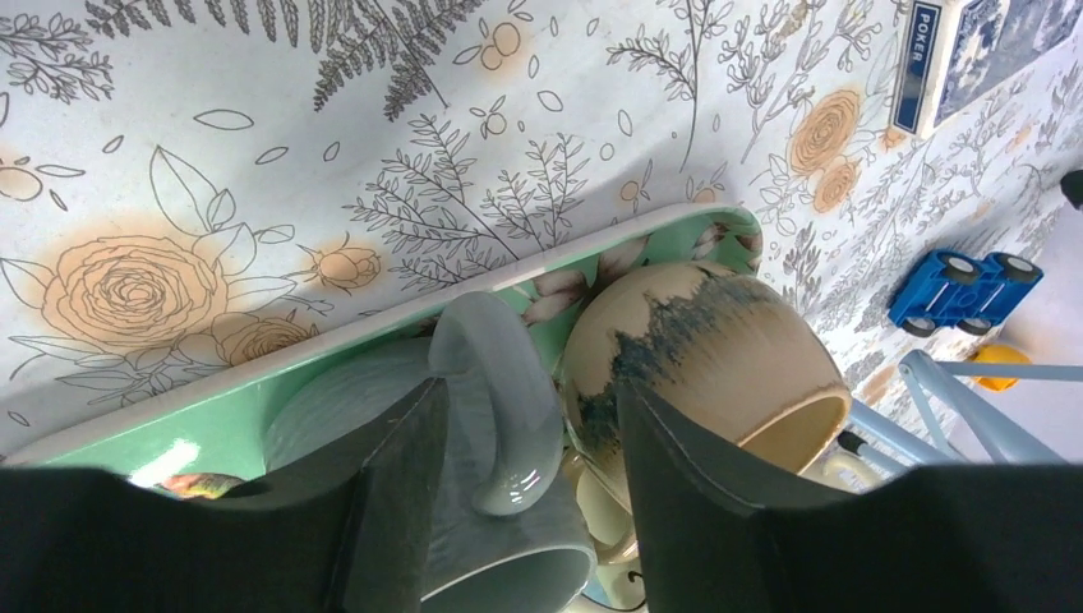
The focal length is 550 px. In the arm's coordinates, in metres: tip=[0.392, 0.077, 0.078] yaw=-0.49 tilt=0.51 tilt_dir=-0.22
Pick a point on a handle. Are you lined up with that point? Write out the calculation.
Handle: at (479, 337)
Going straight down, the gripper lands at: (536, 381)
Gap right in the image ≈ -0.011 m
Gap up in the image ≈ 0.012 m
Image right, in the arm's axes = (cos(yaw), sin(yaw)) = (cos(-0.49), sin(-0.49)) = (0.882, -0.471)
Image up, in the arm's axes = (-sin(yaw), cos(yaw)) = (0.471, 0.882)
Move = gap right × image right + gap up × image up = -0.011 × (0.882, -0.471) + 0.012 × (0.471, 0.882) = (-0.004, 0.016) m
Target = tip + move = (0.392, 0.077) + (-0.004, 0.016) = (0.388, 0.093) m
Length of the move = √((-0.004)² + 0.016²) = 0.016 m
Lined up (within 0.02 m)? 0.016 < 0.02, so yes
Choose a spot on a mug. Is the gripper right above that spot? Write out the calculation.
Mug: at (508, 543)
Going straight down, the gripper lands at: (536, 381)
Gap right in the image ≈ -0.021 m
Gap up in the image ≈ -0.027 m
Image right, in the arm's axes = (cos(yaw), sin(yaw)) = (cos(-0.49), sin(-0.49)) = (0.882, -0.471)
Image up, in the arm's axes = (-sin(yaw), cos(yaw)) = (0.471, 0.882)
Move = gap right × image right + gap up × image up = -0.021 × (0.882, -0.471) + (-0.027) × (0.471, 0.882) = (-0.031, -0.014) m
Target = tip + move = (0.392, 0.077) + (-0.031, -0.014) = (0.361, 0.063) m
Length of the move = √((-0.031)² + (-0.014)²) = 0.034 m
Lined up (within 0.02 m)? 0.034 ≥ 0.02, so no
